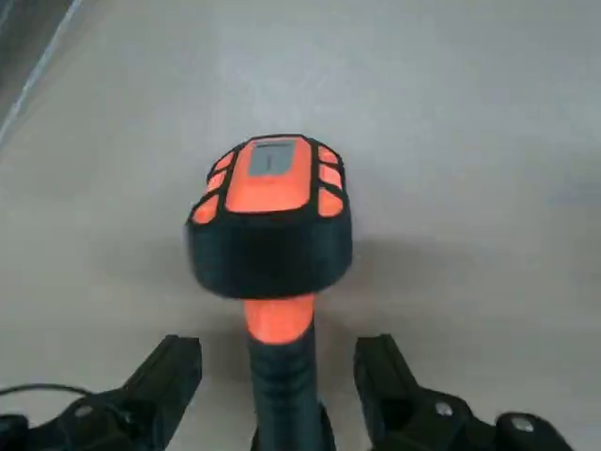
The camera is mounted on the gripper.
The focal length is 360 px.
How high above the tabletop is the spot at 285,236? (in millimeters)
91 mm
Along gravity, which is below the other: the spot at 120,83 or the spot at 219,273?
The spot at 120,83
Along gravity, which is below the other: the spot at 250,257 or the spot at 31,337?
The spot at 31,337
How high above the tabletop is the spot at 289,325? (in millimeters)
76 mm
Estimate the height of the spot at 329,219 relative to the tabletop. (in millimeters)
88 mm
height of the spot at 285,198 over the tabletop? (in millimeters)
81 mm
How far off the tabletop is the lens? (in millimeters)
223 mm
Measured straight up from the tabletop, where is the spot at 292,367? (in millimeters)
74 mm
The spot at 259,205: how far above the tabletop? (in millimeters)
83 mm
